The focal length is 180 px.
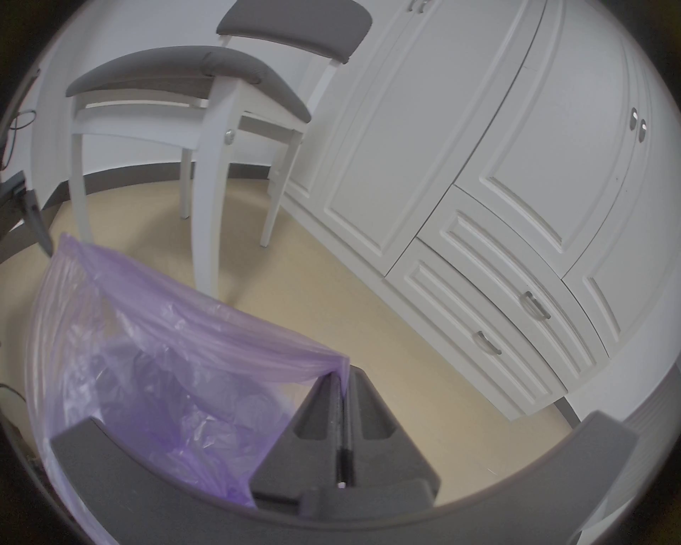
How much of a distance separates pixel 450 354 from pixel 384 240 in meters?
0.46

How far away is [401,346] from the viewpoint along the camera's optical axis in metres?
0.54

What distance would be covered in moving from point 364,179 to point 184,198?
0.62 meters

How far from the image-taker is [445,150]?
1.320 feet

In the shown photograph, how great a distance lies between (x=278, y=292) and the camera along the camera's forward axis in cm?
49.6

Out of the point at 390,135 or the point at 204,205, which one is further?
the point at 390,135

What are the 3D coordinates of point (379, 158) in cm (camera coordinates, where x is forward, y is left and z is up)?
(52.2, -12.4, 36.6)

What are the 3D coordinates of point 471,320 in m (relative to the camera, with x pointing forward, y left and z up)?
(0.480, -0.399, -0.146)

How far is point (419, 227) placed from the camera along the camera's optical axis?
513mm

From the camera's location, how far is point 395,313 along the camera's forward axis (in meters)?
0.65

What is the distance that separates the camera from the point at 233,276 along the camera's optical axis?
1.519ft

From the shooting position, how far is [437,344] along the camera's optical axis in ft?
1.90

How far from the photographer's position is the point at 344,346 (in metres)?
0.46

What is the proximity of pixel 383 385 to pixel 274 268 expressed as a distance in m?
0.46

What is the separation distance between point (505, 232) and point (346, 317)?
0.50 meters

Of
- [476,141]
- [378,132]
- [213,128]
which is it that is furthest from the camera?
[378,132]

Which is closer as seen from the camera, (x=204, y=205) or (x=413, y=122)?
(x=204, y=205)

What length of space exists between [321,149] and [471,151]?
1.718ft

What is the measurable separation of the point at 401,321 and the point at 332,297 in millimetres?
270

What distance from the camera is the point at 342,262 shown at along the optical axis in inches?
29.24

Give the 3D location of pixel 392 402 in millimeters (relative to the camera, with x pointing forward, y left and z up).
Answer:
(385, -127, -316)

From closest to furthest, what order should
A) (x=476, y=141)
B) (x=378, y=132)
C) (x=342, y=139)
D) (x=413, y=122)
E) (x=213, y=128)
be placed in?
(x=213, y=128), (x=476, y=141), (x=413, y=122), (x=378, y=132), (x=342, y=139)
